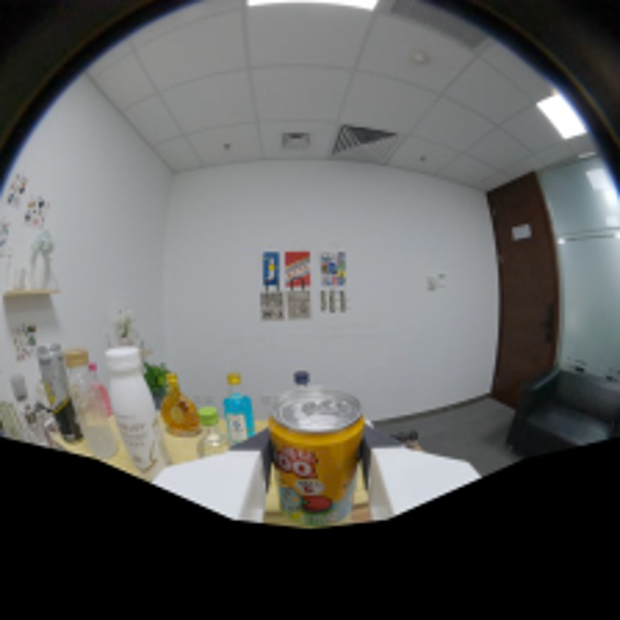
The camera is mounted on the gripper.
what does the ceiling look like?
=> it's made of white panels laid out in a grid.
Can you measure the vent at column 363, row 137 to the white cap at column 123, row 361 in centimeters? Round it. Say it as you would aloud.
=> Two hundred thirteen centimetres
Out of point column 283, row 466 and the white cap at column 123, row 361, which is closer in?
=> Point column 283, row 466
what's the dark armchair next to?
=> it's next to the frosted glass panel by the brown door.
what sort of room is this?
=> an office-like room
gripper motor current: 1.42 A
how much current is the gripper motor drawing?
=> 1.42 A
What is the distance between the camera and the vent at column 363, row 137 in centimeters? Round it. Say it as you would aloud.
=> One hundred fifty-seven centimetres
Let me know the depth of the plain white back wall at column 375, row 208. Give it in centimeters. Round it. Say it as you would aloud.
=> Two hundred one centimetres
